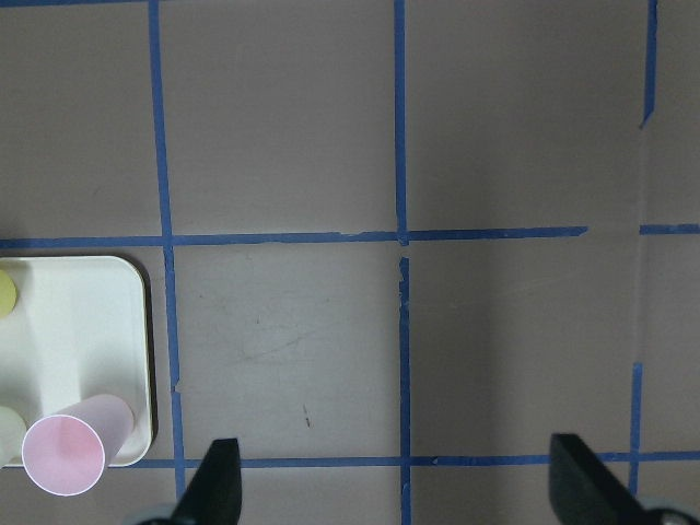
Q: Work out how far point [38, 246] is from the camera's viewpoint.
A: 52.1 centimeters
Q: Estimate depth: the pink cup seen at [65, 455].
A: 46.8 centimeters
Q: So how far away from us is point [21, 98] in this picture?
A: 50.6 centimeters
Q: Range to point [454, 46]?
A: 49.3 centimeters
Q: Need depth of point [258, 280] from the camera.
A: 52.1 centimeters
